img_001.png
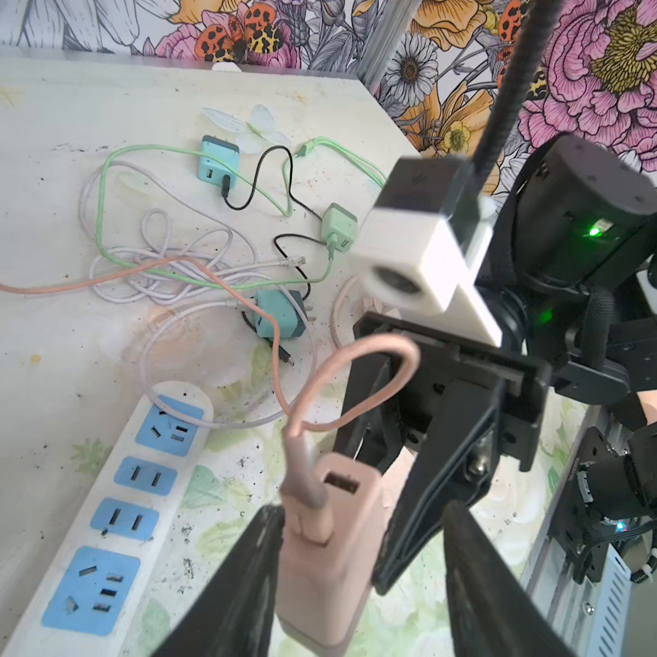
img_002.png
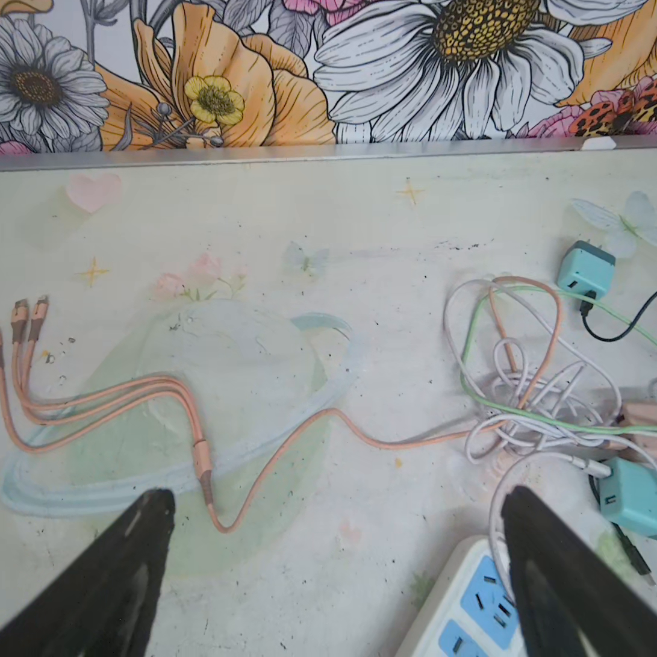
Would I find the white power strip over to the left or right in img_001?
left
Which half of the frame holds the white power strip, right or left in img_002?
right
